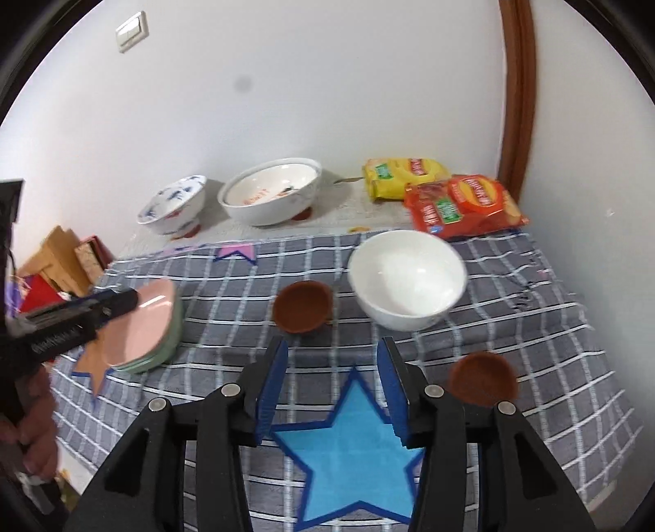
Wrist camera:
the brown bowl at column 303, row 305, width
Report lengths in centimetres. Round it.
I'd put it at 7 cm.
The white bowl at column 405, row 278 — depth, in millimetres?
I'd estimate 288 mm.
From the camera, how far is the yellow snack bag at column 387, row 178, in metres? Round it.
Its depth is about 0.41 m.
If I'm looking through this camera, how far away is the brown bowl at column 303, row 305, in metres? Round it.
I'd say 0.29 m.
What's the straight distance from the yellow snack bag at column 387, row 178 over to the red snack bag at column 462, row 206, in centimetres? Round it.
That's roughly 15 cm.
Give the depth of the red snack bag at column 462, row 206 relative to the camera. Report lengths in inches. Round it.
It's about 13 in away.
